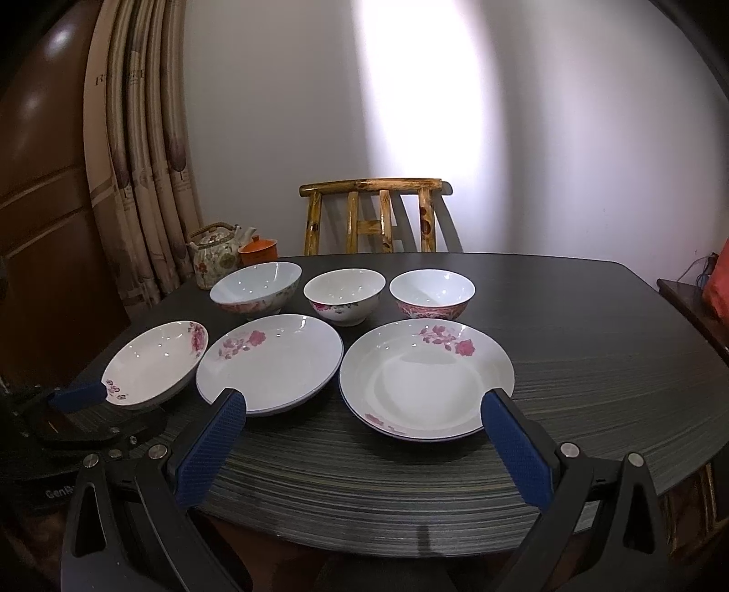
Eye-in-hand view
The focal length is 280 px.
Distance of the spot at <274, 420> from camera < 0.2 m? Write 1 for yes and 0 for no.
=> 0
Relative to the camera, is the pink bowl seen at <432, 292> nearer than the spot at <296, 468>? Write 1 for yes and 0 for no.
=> 0
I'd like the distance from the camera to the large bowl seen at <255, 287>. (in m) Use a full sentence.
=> In camera coordinates, the large bowl seen at <255, 287> has a depth of 0.452 m.
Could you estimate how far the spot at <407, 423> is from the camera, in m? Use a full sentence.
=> The z-distance from the camera to the spot at <407, 423> is 0.231 m.
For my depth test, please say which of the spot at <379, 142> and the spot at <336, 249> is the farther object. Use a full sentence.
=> Comparing the spot at <379, 142> with the spot at <336, 249>, the object at greater depth is the spot at <336, 249>.
